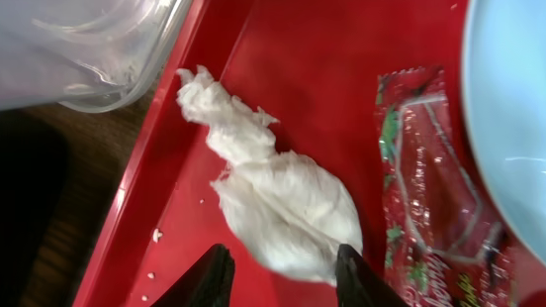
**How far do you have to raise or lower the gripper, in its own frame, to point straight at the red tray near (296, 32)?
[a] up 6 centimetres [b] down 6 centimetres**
[a] up 6 centimetres

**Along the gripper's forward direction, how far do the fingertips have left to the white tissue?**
2 centimetres.

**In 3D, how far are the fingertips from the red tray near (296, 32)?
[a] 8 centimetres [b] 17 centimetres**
[a] 8 centimetres

